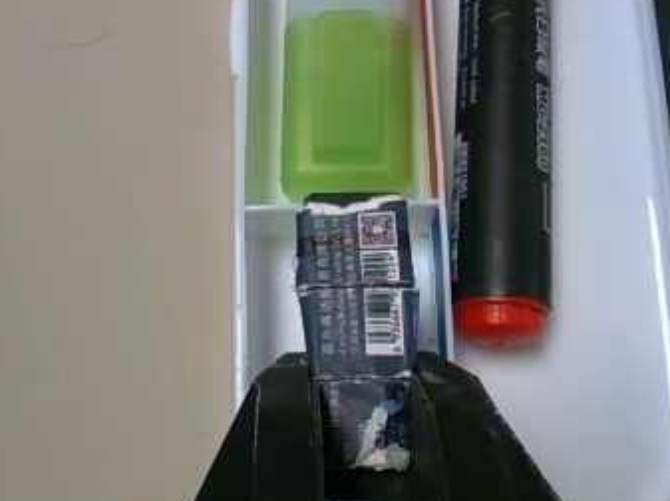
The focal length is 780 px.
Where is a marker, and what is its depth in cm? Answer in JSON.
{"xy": [505, 98], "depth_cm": 14.6}
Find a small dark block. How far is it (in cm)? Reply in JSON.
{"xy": [358, 285], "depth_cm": 11.2}
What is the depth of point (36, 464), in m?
0.151
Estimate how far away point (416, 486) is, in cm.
10.4
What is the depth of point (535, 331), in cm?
13.9
